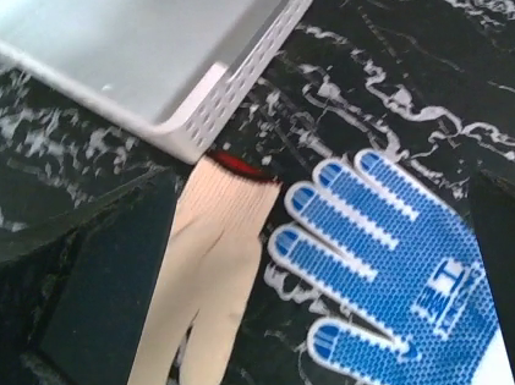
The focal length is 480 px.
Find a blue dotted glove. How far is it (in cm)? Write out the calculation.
Location: (388, 252)
Edge pixels: (349, 374), (420, 186)
Apparent size = √((420 - 349)² + (374 - 186)²) = 201 px
Actual size ≈ 13.9 cm
Distance = focal length × actual size / apparent size = 480 × 13.9 / 201 = 33.2 cm
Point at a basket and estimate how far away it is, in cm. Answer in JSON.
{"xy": [146, 1], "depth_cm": 45.7}
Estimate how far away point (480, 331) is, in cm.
31.5
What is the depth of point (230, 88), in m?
0.379
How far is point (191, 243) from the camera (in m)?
0.348
